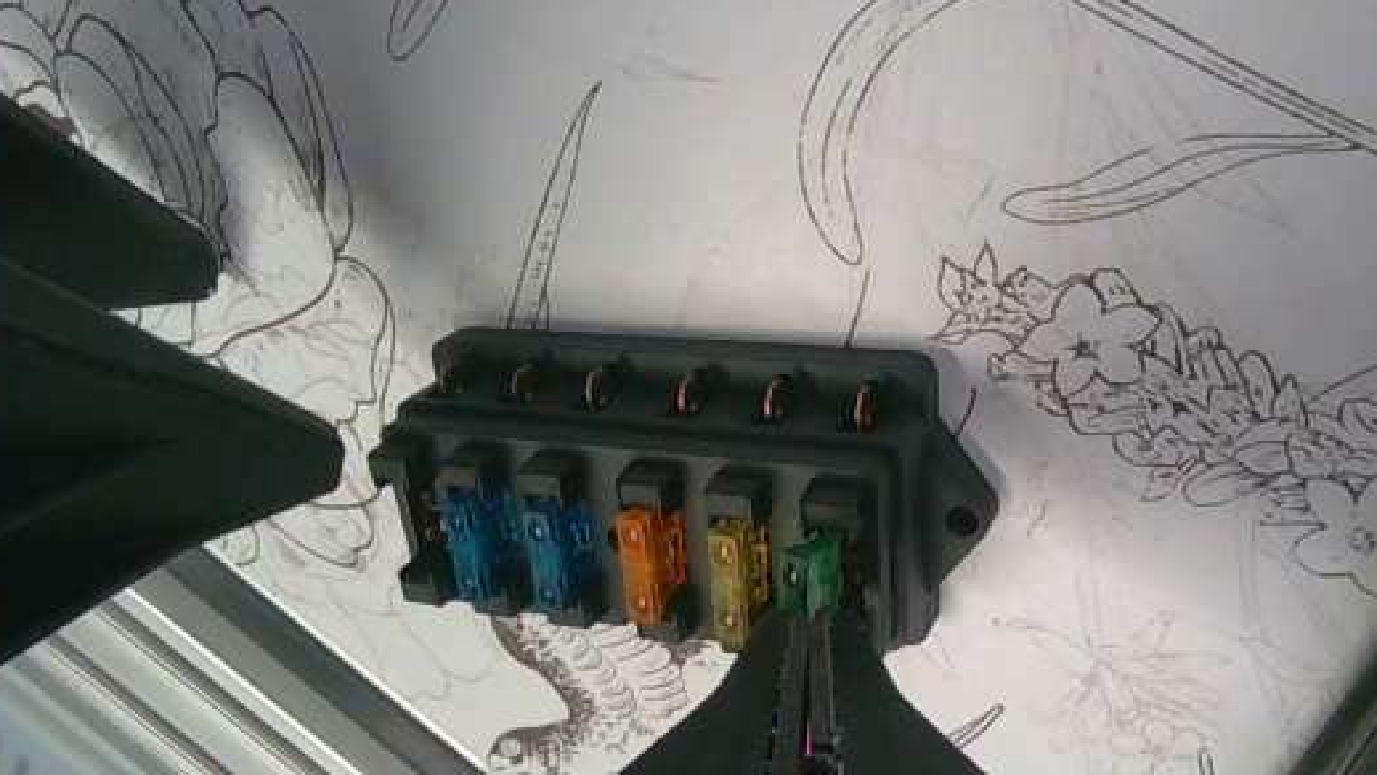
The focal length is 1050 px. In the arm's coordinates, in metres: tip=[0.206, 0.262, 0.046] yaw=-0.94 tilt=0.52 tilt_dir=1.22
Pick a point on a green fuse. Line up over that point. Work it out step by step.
Green fuse: pixel (810, 566)
Spot straight below the gripper: (866, 503)
Offset right in the picture ≈ 0.001 m
Offset up in the picture ≈ 0.007 m (measured parallel to the ground, though from here the point appears below the landing spot)
Picture right, in the arm's axes = (cos(yaw), sin(yaw)) = (cos(-0.94), sin(-0.94)) = (0.590, -0.808)
Picture up, in the arm's axes = (-sin(yaw), cos(yaw)) = (0.808, 0.590)
Move = offset right × picture right + offset up × picture up = 0.001 × (0.590, -0.808) + 0.007 × (0.808, 0.590) = (0.006, 0.003) m
Target = tip + move = (0.206, 0.262) + (0.006, 0.003) = (0.212, 0.265) m
Length of the move = √(0.006² + 0.003²) = 0.007 m
Lined up already (within 0.02 m)? 0.007 < 0.02, so yes
